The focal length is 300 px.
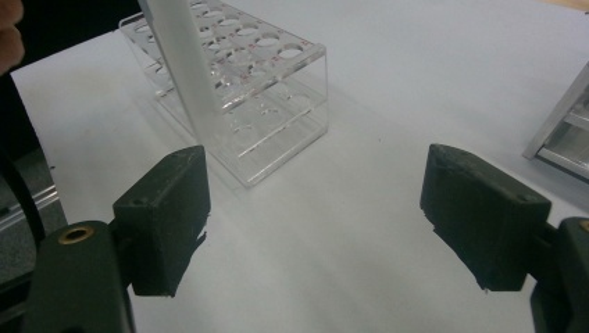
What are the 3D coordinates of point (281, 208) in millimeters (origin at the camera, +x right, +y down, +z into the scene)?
(-8, 28, 199)

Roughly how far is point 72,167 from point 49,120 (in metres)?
0.086

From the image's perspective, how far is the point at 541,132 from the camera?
0.619 feet

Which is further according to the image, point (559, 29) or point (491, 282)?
point (559, 29)

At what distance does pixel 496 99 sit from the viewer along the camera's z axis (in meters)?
0.244

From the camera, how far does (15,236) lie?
1076 mm

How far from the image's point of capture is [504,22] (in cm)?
31.4

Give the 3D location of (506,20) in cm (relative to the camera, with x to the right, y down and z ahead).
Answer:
(22.4, -15.5, 31.7)

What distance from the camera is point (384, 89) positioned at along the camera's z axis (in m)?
0.266

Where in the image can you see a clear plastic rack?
[243,77]

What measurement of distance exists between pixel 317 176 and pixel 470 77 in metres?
0.172

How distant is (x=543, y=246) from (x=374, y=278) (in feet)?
0.350

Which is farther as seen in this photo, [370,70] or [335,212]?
[370,70]

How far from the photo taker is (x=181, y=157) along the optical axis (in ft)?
0.296

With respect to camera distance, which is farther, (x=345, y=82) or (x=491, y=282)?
(x=345, y=82)

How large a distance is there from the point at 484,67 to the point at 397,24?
110mm

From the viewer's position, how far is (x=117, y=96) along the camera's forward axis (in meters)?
0.303

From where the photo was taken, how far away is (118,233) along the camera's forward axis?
0.226ft
